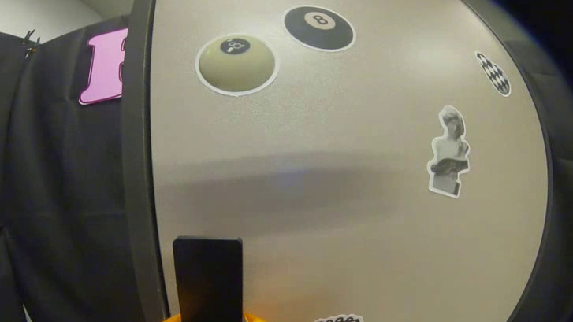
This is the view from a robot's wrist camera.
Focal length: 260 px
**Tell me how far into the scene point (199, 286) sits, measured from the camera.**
0.087 meters

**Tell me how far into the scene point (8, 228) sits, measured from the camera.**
0.382 meters

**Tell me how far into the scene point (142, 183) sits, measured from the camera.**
0.125 meters

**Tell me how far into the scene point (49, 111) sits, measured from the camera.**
0.505 meters

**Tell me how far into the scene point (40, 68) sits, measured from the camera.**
0.495 meters

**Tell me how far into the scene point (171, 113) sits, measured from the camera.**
0.132 meters

